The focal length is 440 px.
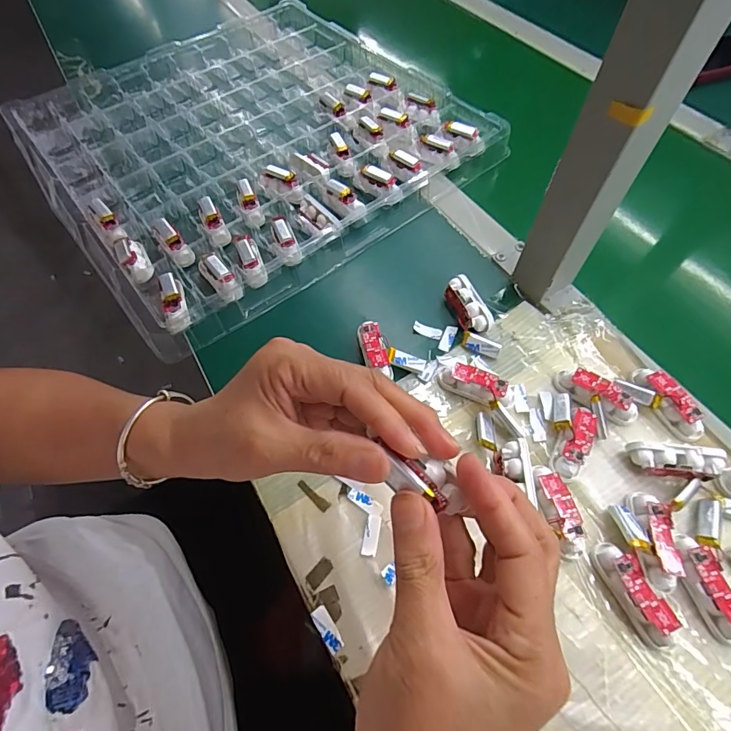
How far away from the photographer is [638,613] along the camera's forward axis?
300mm

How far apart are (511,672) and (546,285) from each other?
1.029ft

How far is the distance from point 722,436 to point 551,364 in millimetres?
131

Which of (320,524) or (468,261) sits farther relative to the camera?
(468,261)

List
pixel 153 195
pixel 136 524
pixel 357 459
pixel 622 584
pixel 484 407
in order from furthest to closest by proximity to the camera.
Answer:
pixel 153 195, pixel 136 524, pixel 484 407, pixel 622 584, pixel 357 459

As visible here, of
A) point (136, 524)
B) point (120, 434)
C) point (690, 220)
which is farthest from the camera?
point (690, 220)

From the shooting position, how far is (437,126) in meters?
0.540

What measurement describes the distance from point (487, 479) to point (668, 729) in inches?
8.44

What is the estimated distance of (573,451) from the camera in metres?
0.337

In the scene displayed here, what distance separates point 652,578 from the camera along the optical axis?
0.308m

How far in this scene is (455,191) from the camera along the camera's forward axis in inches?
19.57

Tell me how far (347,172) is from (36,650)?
0.485m

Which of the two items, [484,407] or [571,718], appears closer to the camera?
[571,718]

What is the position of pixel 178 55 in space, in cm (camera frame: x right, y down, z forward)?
(-27.6, -45.8, 60.9)

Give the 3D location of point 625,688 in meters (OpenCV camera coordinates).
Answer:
(0.154, 0.191, 0.289)

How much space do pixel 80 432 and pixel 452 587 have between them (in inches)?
9.28

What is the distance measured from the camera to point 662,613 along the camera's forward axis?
29.1 cm

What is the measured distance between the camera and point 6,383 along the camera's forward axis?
300 mm

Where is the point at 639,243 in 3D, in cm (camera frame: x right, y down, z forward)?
(42.0, -19.1, 69.2)

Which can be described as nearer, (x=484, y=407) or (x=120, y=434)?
(x=120, y=434)

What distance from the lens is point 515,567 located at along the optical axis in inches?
7.49

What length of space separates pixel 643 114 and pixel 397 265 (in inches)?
9.30

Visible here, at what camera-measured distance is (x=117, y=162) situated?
1.708 feet
